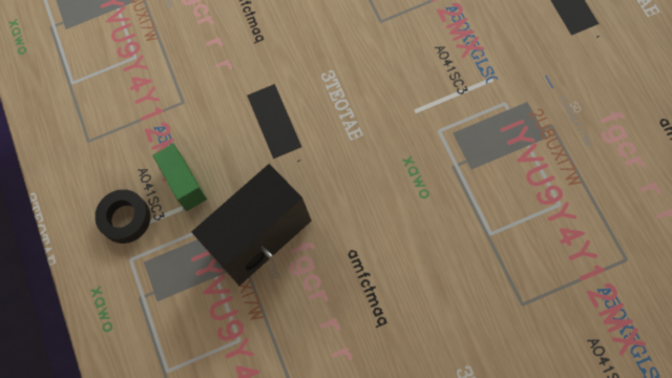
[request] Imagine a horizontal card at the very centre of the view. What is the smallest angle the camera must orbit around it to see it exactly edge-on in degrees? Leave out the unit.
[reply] 69
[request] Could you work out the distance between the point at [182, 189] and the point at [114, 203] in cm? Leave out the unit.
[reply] 8.6
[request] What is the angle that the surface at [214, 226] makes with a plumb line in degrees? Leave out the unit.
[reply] 90
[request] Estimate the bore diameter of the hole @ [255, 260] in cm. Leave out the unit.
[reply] 2.8
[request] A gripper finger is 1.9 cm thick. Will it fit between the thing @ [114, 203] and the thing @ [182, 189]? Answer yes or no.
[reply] Yes
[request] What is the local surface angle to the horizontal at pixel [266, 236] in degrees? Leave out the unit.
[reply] 89
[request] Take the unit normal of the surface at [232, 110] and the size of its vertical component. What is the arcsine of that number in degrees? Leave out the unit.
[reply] 90
